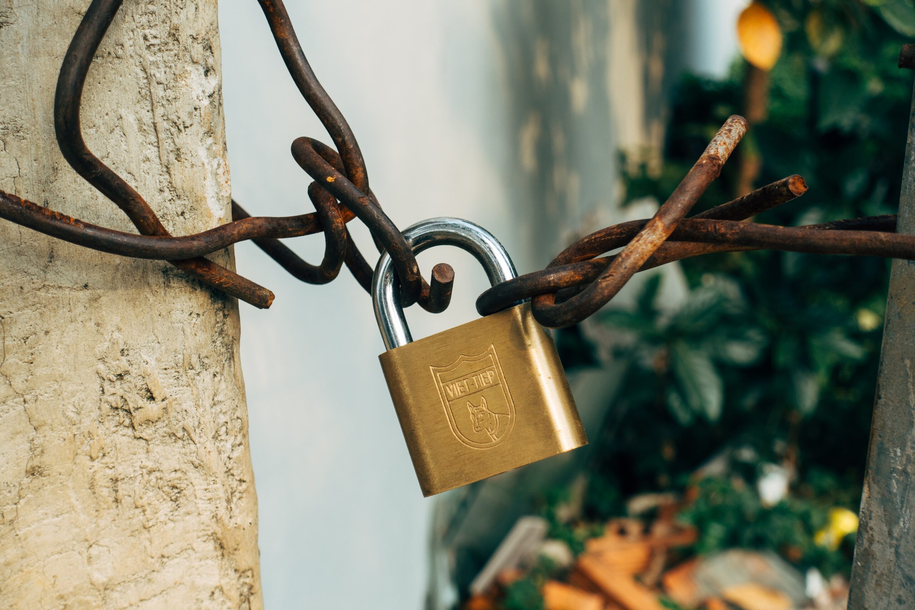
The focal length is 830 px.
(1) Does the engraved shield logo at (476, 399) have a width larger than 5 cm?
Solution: No
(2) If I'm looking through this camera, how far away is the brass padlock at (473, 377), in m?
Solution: That's 0.247 m.
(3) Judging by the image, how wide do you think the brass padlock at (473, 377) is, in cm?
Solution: It measures about 5.1 cm.
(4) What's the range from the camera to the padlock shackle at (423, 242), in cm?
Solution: Around 24.6 cm.
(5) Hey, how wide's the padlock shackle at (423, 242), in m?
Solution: That'd be about 0.041 m.
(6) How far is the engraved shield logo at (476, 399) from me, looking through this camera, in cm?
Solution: 24.6 cm.
